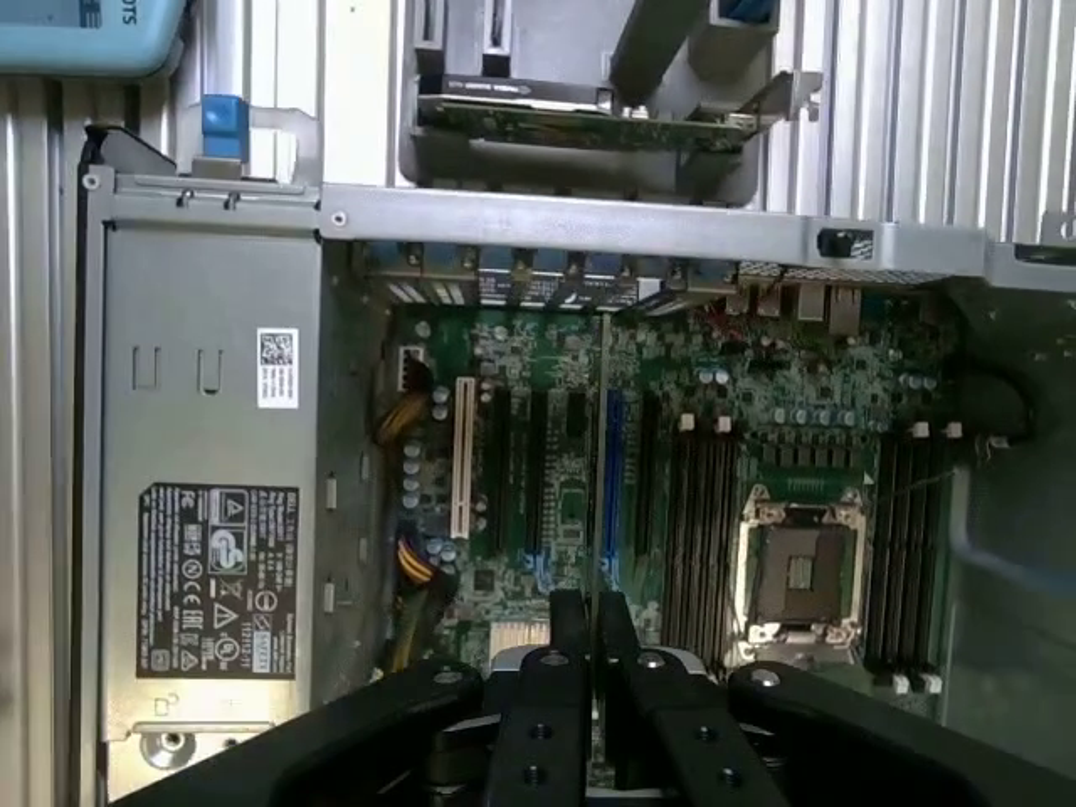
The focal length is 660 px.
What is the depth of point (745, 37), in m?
0.352
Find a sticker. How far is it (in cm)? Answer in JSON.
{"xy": [219, 545], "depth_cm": 21.2}
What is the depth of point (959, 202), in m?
0.405
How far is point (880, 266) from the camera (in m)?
0.223
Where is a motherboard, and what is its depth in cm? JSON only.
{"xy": [723, 463], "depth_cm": 37.5}
